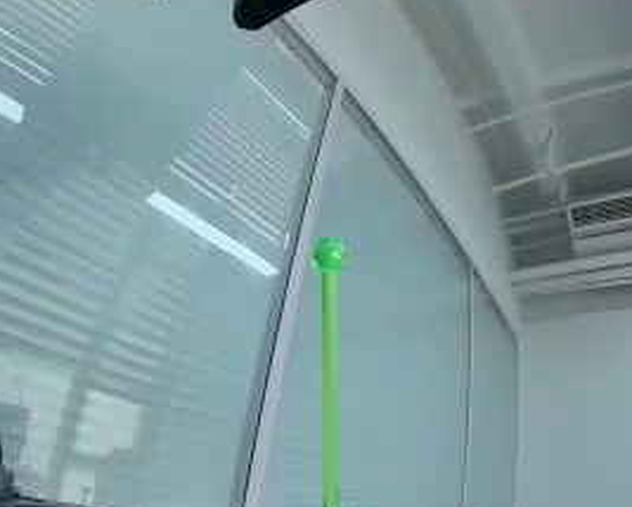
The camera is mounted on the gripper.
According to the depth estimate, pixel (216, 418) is 54.0 cm from the camera.
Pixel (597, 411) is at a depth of 186.8 cm.
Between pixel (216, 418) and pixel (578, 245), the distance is 247.6 cm.
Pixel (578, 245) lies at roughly 207.3 cm from the camera.
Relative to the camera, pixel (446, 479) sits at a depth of 105.3 cm.
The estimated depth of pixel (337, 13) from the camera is 128.9 cm.
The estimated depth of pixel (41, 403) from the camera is 37.4 cm.
